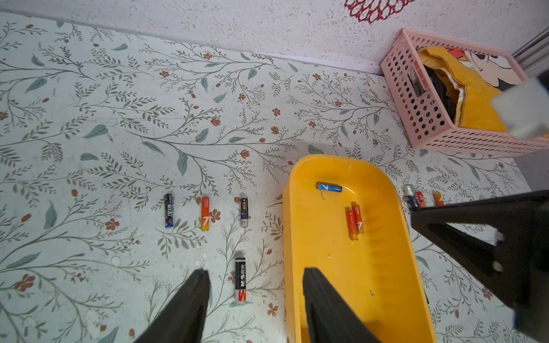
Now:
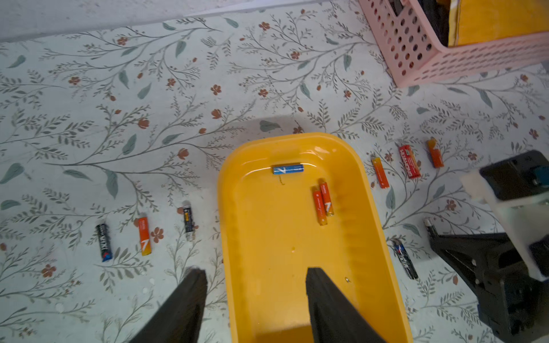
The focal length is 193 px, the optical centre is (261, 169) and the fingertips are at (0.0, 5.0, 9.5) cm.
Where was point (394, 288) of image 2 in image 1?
[424, 306]
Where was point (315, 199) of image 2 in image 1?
[348, 217]
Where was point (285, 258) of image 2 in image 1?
[322, 262]
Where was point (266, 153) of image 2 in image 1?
[321, 169]
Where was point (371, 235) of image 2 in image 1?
[401, 254]
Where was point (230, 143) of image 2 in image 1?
[284, 156]
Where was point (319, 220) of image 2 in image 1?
[351, 235]
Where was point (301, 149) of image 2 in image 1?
[345, 173]
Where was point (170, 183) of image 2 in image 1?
[231, 175]
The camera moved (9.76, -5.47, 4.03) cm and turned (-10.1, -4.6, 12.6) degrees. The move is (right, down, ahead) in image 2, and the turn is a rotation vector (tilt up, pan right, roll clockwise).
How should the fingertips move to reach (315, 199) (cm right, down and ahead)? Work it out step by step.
Same point in image 1: (348, 217)
Lens distortion: small
Without the rotation = (348, 217) rotated by (10.1, 4.6, -12.6) degrees = (370, 161)
Parallax in x = 370 - 315 = 55 px
Pixels from centre = 370 - 261 = 109 px
Depth = (focal length * move right - pixels from centre * move ahead) / parallax = (193 * 9.76 - 109 * 4.03) / 55 = (1883.68 - 439.27) / 55 = 1444.41 / 55 = 26.3 cm
Right of the camera ~ 7.4 cm
Down from the camera ~ 3.9 cm
Offset = (right, down, depth) - fingertips = (7.4, 3.9, 26.3) - (0.0, 5.0, 9.5) = (7.4, -1.1, 16.8) cm
Would the fingertips close on that exact spot? no
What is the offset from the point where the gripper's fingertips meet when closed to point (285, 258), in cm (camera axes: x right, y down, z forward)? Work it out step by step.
Same point in image 1: (322, 262)
Lens distortion: small
Without the rotation = (322, 262) rotated by (10.1, 4.6, -12.6) degrees = (350, 209)
Parallax in x = 350 - 285 = 65 px
Pixels from centre = 350 - 261 = 89 px
Depth = (focal length * move right - pixels from centre * move ahead) / parallax = (193 * 9.76 - 89 * 4.03) / 65 = (1883.68 - 358.67) / 65 = 1525.01 / 65 = 23.5 cm
Right of the camera ~ 2.9 cm
Down from the camera ~ 10.2 cm
Offset = (right, down, depth) - fingertips = (2.9, 10.2, 23.5) - (0.0, 5.0, 9.5) = (2.9, 5.2, 14.0) cm
Would the fingertips close on that exact spot? no
